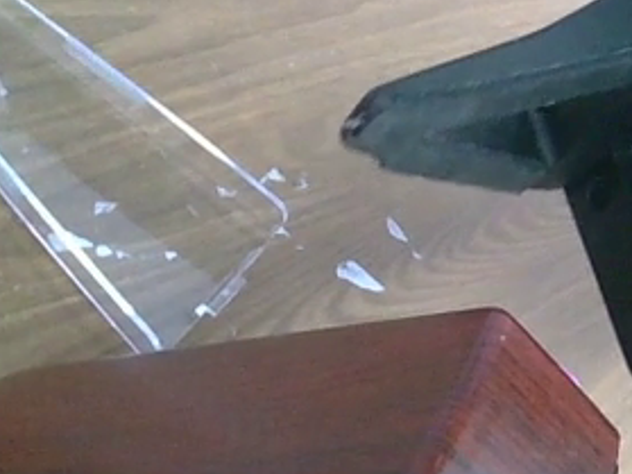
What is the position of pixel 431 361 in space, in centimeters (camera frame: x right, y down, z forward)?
(1.4, 1.5, 10.4)

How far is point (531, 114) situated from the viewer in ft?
0.615

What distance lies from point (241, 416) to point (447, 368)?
0.125 ft

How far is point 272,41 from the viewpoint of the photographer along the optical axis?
0.390 meters

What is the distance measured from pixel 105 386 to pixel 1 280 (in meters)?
0.118

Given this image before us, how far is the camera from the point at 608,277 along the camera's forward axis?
198mm

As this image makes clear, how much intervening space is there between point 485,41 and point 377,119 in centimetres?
35.5

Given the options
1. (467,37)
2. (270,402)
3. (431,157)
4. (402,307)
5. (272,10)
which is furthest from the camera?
(467,37)

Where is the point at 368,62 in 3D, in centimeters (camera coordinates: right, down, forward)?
(2.5, -8.1, 42.0)

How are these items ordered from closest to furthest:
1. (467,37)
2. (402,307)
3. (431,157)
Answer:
1. (431,157)
2. (402,307)
3. (467,37)

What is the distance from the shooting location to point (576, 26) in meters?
0.153

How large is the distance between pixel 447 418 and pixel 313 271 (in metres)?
0.258

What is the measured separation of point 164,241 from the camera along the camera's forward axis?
0.320 m

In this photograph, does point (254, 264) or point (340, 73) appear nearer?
point (254, 264)

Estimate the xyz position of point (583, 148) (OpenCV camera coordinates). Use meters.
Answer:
(0.058, -0.019, 0.187)

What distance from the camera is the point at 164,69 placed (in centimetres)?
35.2

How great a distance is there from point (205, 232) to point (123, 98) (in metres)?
0.056

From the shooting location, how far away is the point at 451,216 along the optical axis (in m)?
0.408

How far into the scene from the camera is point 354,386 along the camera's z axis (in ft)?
0.368

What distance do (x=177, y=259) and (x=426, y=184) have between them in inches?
5.36

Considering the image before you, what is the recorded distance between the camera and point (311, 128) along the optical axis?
15.03 inches

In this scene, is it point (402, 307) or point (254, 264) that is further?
point (402, 307)

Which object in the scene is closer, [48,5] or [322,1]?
[48,5]
